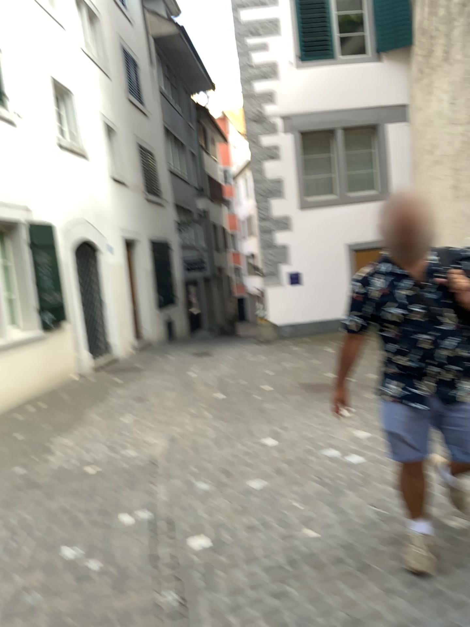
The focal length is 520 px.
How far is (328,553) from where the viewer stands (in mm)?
2535

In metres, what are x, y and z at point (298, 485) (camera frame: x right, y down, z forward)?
(0.42, 1.16, 3.39)

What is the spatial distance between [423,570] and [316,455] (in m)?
1.60

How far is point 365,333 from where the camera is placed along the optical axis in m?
2.41

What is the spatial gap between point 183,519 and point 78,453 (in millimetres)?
1985

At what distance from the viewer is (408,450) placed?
7.43 ft

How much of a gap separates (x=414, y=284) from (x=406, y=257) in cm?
13

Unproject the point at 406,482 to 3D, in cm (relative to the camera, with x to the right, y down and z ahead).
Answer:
(100, 102, 302)

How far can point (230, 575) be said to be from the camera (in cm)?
251

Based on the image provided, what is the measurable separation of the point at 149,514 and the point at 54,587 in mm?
851

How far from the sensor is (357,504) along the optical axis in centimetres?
299

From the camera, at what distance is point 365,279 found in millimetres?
2369

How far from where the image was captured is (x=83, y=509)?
3537 millimetres

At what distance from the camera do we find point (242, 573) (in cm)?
251

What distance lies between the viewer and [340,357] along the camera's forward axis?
251 cm

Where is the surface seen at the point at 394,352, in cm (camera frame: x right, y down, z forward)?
(71, 20, 231)
